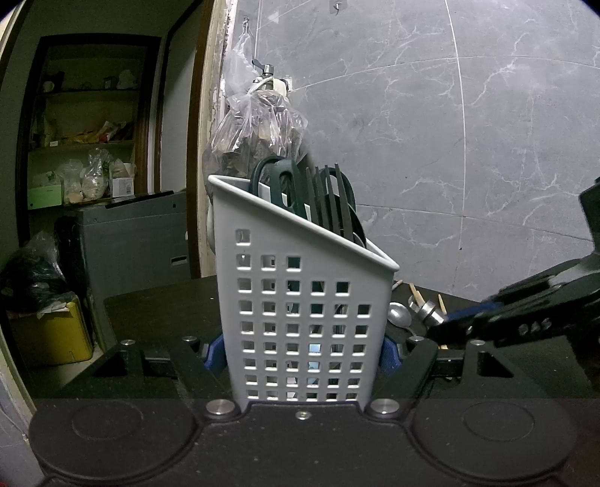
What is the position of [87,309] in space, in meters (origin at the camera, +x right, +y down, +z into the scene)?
(-0.998, 0.240, 1.003)

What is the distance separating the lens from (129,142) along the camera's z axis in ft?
4.856

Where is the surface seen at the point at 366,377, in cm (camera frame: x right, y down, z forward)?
(2.9, 5.4, 11.5)

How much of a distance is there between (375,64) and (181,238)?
966mm

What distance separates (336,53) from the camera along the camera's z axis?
0.523 metres

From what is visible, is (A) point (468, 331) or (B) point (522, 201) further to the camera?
(B) point (522, 201)

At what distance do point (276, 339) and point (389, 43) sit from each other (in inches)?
23.81

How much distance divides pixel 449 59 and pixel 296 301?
0.532m

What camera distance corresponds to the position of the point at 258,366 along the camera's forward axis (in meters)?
0.115

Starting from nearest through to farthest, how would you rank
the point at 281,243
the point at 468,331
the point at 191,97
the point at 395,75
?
the point at 281,243, the point at 468,331, the point at 395,75, the point at 191,97

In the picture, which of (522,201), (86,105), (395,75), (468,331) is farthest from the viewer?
(86,105)

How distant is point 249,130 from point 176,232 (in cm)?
74.0

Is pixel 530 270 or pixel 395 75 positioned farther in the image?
pixel 395 75

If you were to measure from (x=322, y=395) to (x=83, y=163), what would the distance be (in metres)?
1.985

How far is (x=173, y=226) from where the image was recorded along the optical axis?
1056 millimetres

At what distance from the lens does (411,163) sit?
0.470 metres

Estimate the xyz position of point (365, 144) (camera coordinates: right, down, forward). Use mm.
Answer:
(130, -232, 530)

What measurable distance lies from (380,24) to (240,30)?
1.569 ft

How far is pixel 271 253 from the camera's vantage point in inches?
4.01

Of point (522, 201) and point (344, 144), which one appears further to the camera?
point (344, 144)

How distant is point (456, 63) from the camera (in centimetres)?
35.4

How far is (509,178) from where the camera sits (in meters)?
0.348

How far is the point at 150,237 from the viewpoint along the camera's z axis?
98.4 cm
